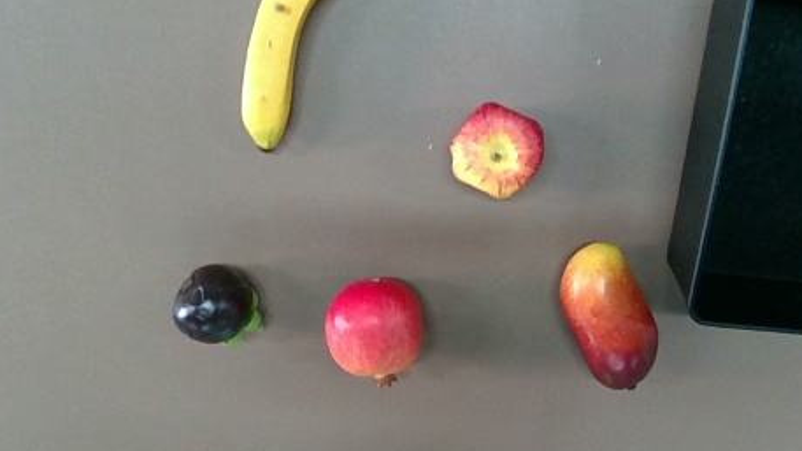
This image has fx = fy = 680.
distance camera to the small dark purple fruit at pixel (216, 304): 52.8 centimeters
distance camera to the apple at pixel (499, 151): 47.6 centimeters
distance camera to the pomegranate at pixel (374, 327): 51.1 centimeters
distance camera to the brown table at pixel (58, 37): 51.8 centimeters
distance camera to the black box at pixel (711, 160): 45.6 centimeters
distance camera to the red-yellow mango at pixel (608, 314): 51.1 centimeters
